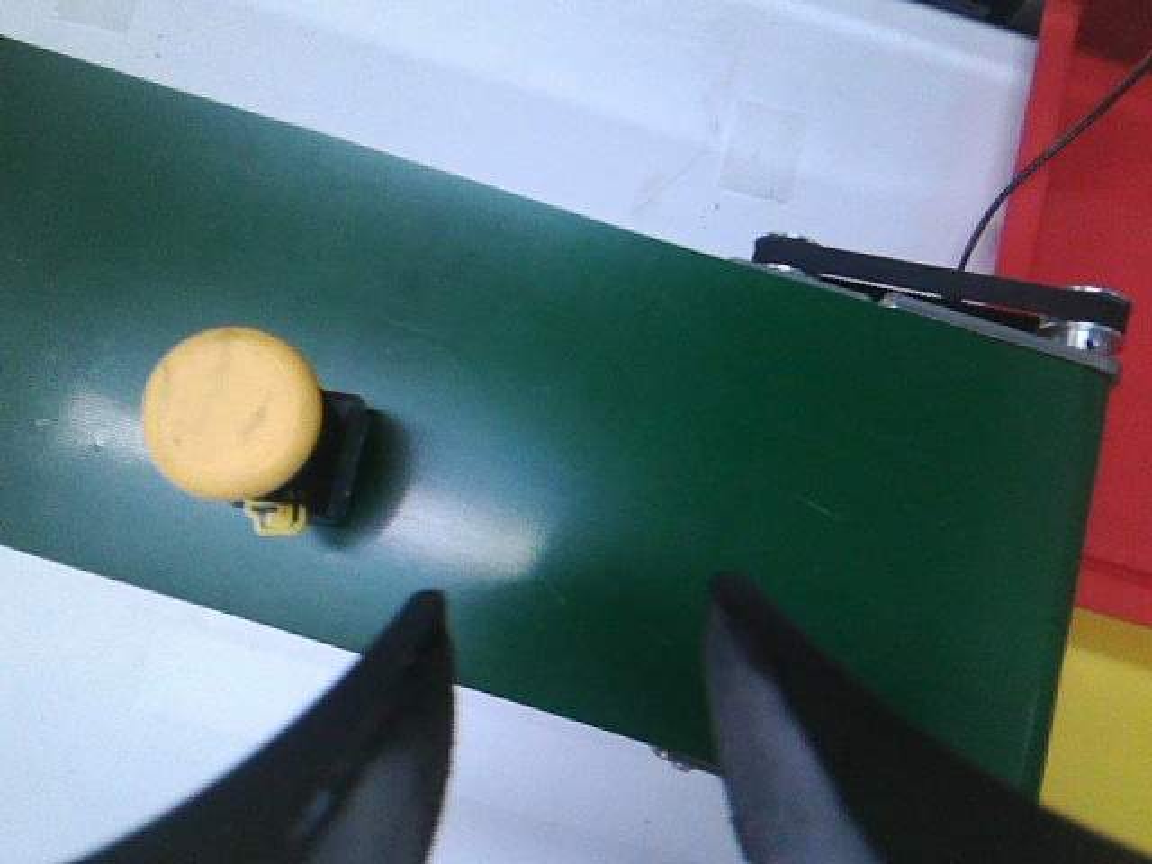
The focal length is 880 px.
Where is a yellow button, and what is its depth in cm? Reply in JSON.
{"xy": [234, 409], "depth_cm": 17.4}
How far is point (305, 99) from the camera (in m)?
0.359
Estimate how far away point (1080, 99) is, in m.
0.376
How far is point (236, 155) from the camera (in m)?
0.278
